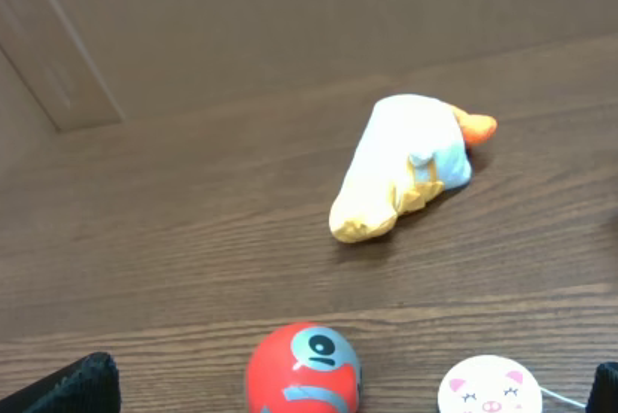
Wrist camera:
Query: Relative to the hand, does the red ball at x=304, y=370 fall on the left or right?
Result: left
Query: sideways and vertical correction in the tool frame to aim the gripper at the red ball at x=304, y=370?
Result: left by 0.024 m / down by 0.092 m
